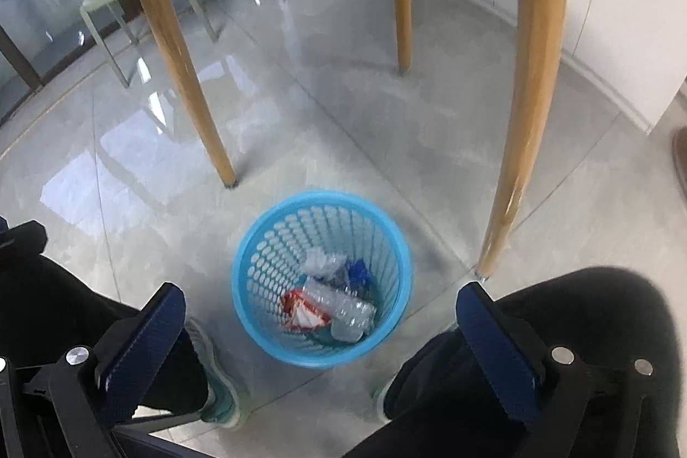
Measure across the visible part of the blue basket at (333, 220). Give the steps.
Real size ~ 26.7 cm
Edge pixels: (257, 343), (385, 214)
Size in the image = sqrt((385 - 257)**2 + (343 - 214)**2) = 182 px
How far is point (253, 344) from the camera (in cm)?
68.8
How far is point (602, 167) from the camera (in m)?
0.73
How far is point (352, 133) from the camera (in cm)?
93.1
